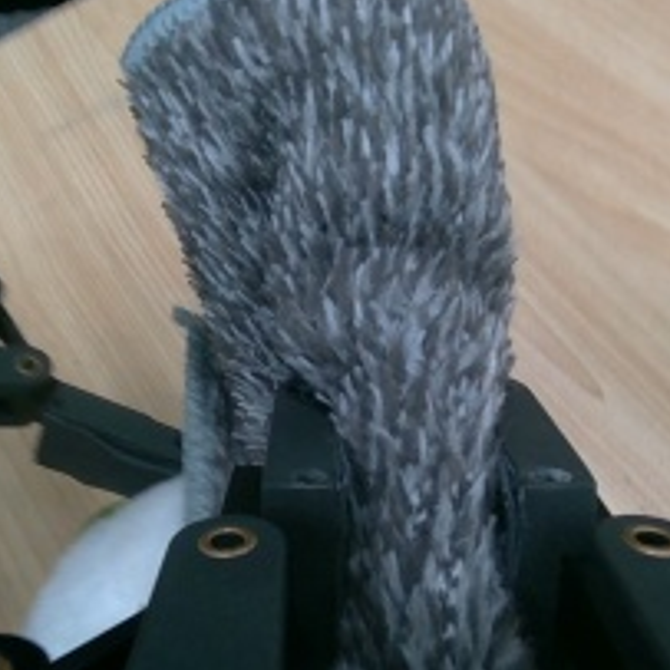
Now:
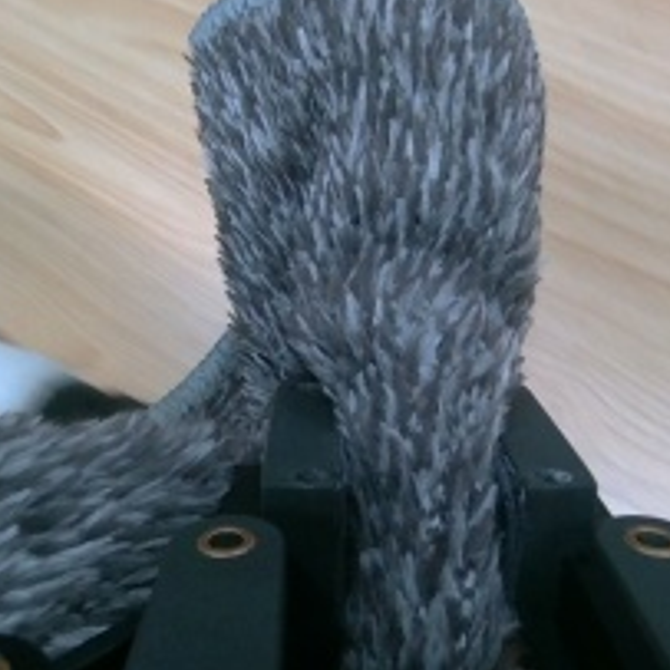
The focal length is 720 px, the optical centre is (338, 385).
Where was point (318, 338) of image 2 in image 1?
moved
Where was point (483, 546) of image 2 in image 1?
moved
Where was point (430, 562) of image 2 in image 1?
moved
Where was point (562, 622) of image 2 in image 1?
on the gripper
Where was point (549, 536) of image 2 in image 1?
on the gripper
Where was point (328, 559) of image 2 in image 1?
on the gripper
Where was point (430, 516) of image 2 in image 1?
moved
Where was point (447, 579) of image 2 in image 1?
moved
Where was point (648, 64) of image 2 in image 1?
out of view
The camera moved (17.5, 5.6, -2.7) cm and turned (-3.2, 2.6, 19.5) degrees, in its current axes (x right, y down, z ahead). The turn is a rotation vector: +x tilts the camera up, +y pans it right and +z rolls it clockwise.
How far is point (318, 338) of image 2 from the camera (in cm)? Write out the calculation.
Same point in image 1: it moved, so can't triangulate
Depth ≈ 9.2 cm
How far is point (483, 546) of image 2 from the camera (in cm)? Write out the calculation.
Same point in image 1: it moved, so can't triangulate
Depth ≈ 7.9 cm
